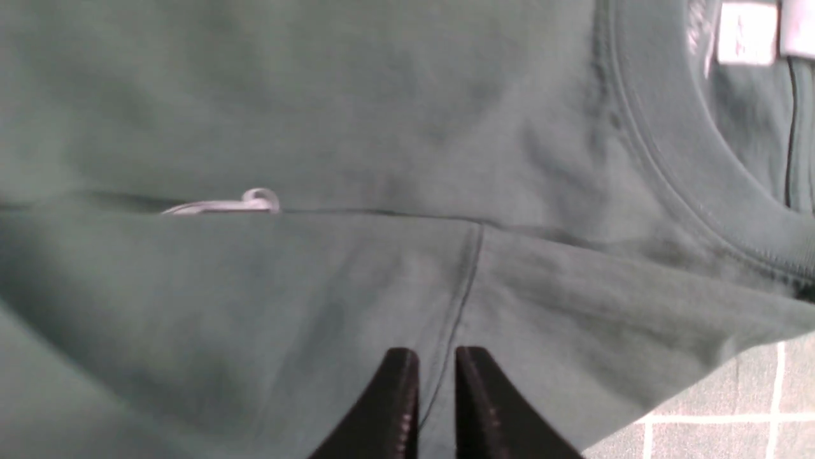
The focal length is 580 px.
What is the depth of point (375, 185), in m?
0.184
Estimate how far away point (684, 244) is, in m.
0.201
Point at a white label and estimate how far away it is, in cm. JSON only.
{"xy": [748, 26], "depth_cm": 19.5}
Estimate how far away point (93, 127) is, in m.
0.171
